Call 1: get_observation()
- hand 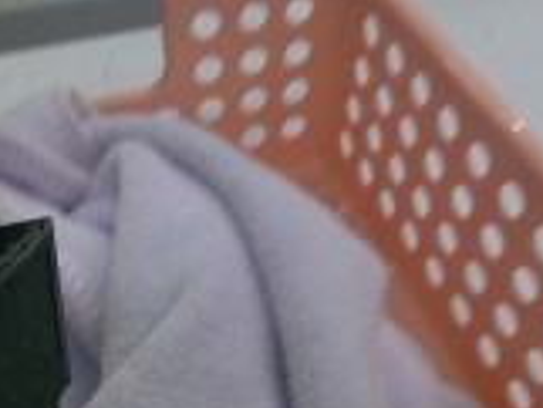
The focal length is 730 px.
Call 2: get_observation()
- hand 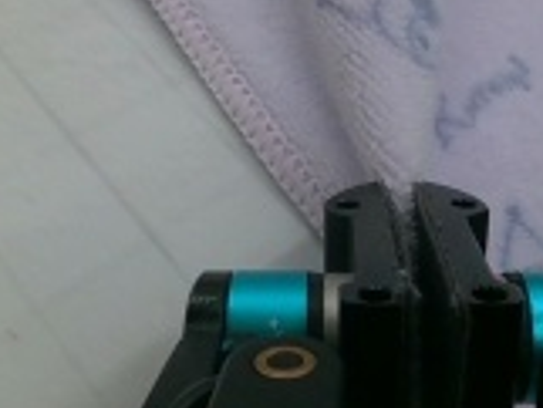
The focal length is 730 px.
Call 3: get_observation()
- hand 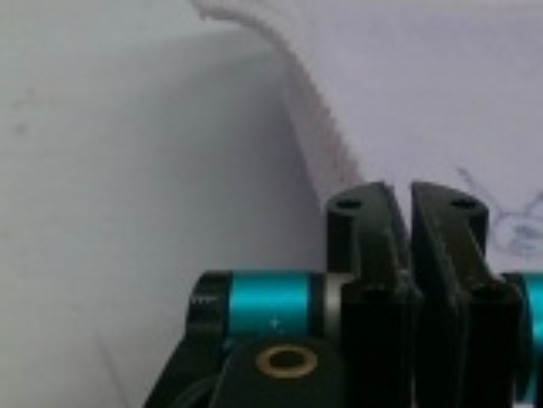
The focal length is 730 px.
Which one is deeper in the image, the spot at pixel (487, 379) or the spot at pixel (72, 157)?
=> the spot at pixel (72, 157)
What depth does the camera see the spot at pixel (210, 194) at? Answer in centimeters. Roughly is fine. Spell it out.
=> seventeen centimetres
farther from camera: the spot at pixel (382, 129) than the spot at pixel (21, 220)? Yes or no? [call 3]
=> yes
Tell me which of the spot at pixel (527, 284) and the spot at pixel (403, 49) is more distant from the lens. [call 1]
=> the spot at pixel (403, 49)
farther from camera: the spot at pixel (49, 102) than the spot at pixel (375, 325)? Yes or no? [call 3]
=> yes
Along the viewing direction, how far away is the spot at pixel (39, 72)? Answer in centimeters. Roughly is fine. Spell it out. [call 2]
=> thirteen centimetres
